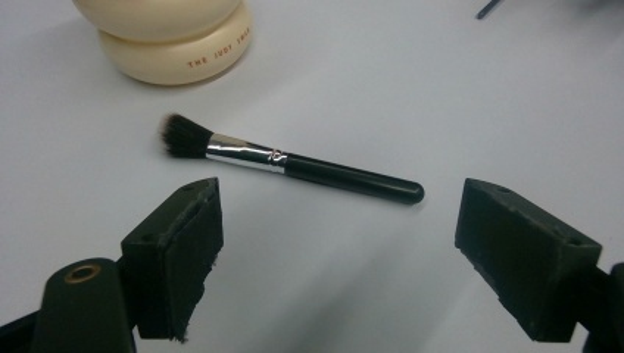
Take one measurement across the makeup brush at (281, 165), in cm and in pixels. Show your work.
Actual size ≈ 14.4 cm
Edge pixels: (161, 131), (413, 203)
Size in the image = √((413 − 161)² + (203 − 131)²) = 262 px
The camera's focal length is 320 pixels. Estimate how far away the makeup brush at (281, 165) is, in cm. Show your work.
Depth = focal length × actual size ÷ size in the image = 320 × 14.4 ÷ 262 = 17.6 cm
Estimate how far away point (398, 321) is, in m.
0.138
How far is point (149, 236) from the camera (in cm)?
6.5
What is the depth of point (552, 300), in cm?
6.6
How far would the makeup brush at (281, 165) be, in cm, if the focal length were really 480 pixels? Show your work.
Depth = focal length × actual size ÷ size in the image = 480 × 14.4 ÷ 262 = 26.4 cm
